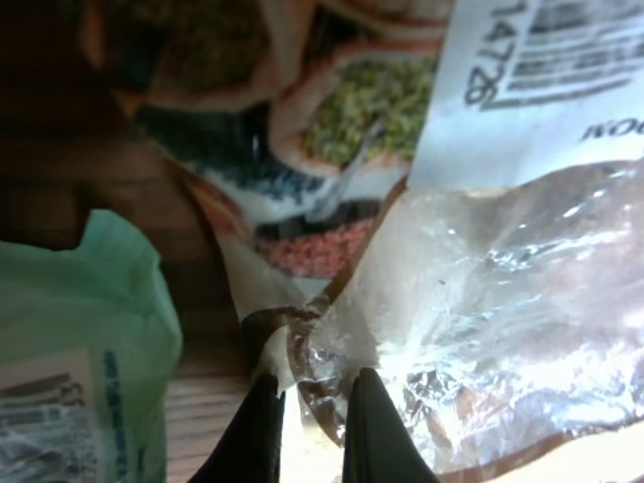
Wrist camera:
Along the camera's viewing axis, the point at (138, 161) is 60 millimeters out.
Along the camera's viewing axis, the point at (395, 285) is 93 millimeters out.
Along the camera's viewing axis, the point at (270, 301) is 83 millimeters out.
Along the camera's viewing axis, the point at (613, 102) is 82 millimeters out.
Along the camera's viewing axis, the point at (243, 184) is 65 millimeters out.
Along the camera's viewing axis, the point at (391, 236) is 87 millimeters out.
